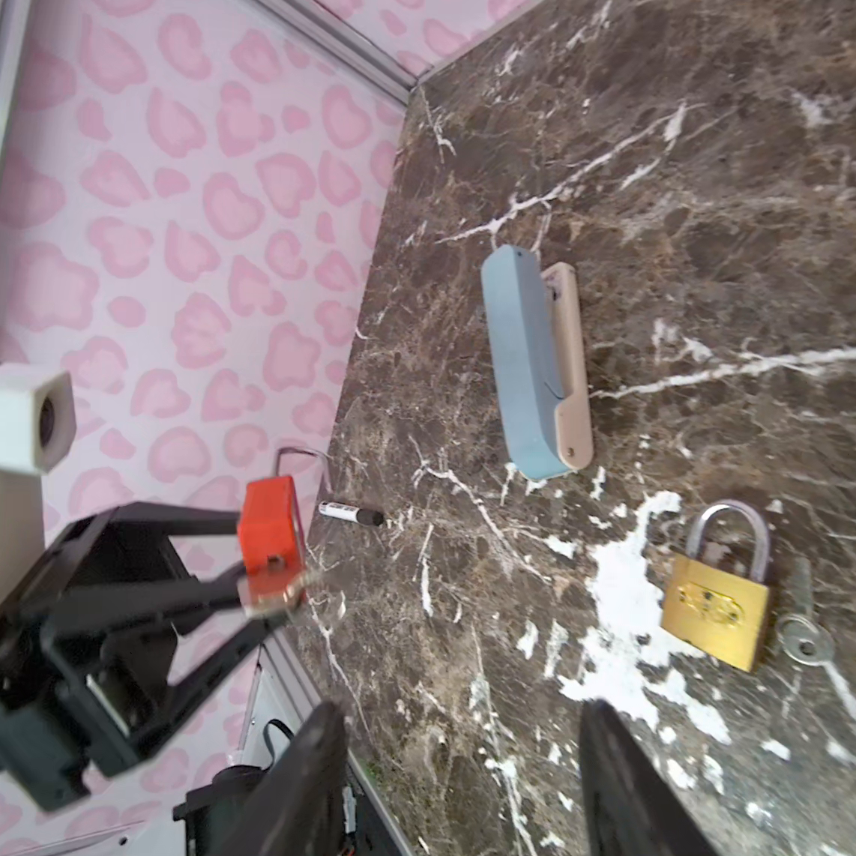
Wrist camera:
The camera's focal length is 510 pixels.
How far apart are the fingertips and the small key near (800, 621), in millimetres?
approx 206 mm
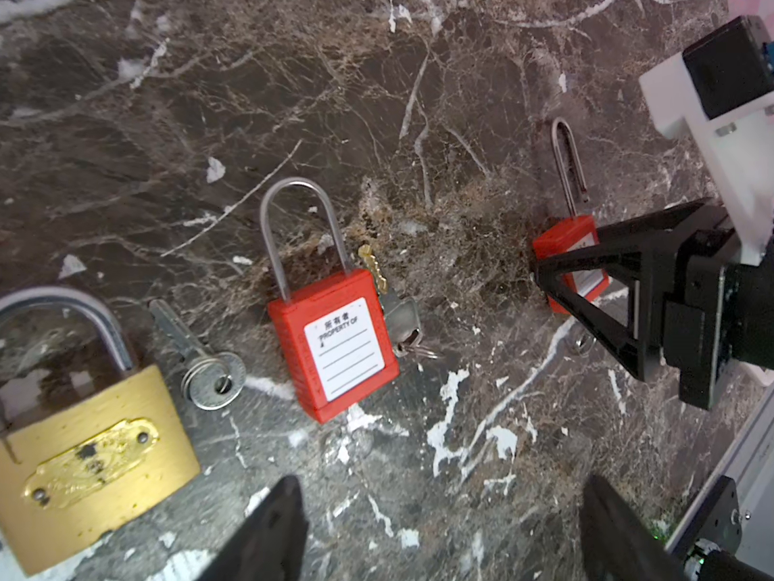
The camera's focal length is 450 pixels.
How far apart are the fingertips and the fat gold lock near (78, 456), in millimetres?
approx 109 mm
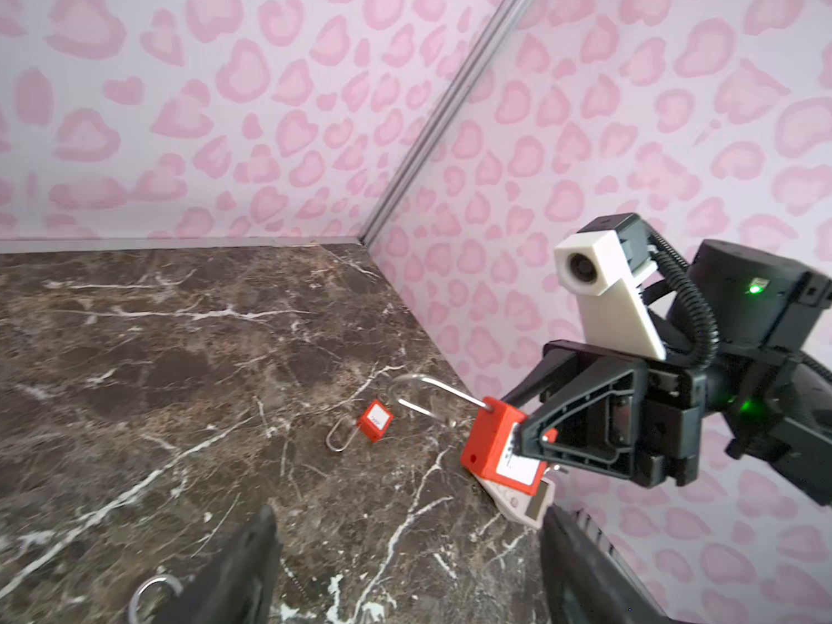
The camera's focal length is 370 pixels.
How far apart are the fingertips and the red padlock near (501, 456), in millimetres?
approx 118 mm
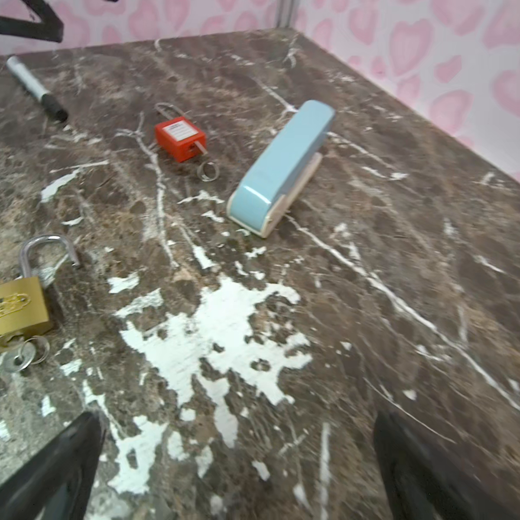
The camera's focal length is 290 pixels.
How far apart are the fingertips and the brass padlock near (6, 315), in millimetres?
approx 183 mm
